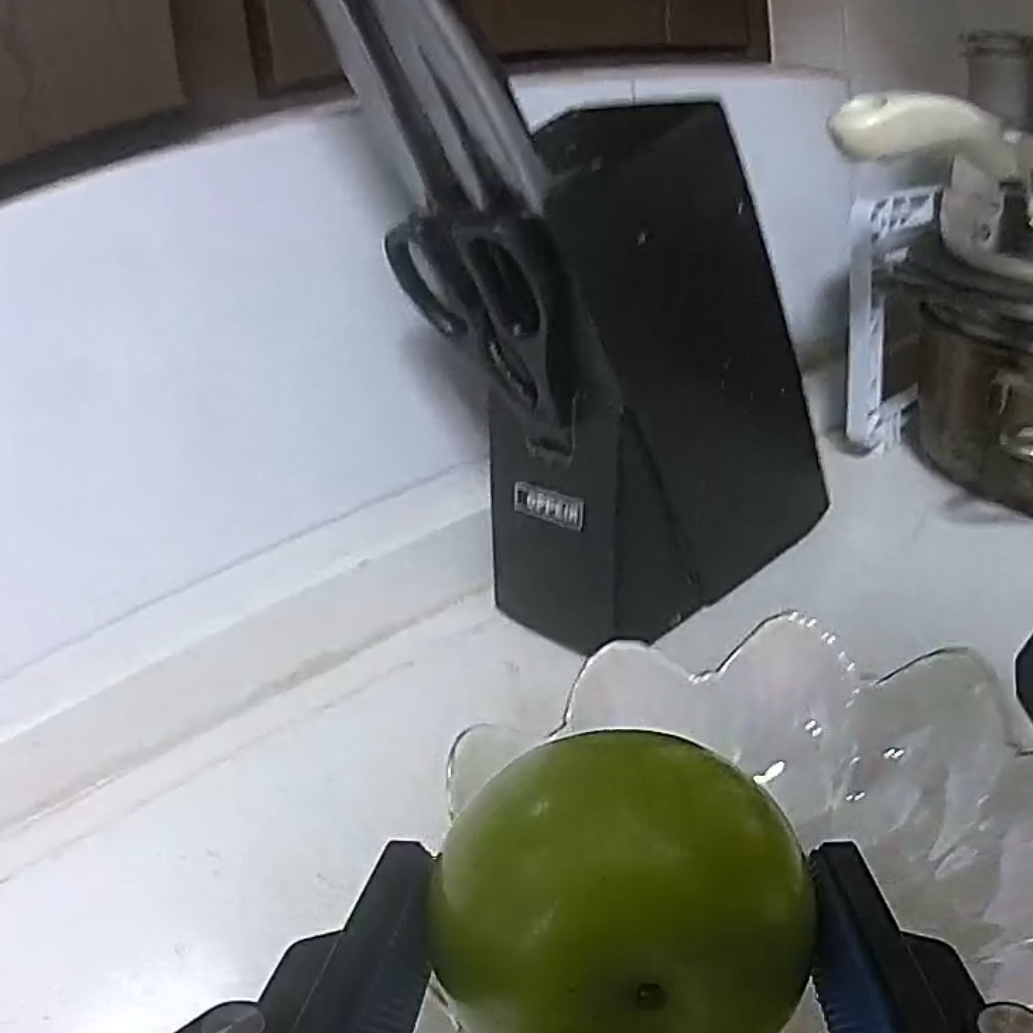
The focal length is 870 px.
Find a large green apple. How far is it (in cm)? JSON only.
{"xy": [625, 913], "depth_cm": 9.3}
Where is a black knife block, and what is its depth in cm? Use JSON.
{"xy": [687, 472], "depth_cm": 36.0}
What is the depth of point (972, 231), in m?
0.420
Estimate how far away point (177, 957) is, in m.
0.265
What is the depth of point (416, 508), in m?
0.410
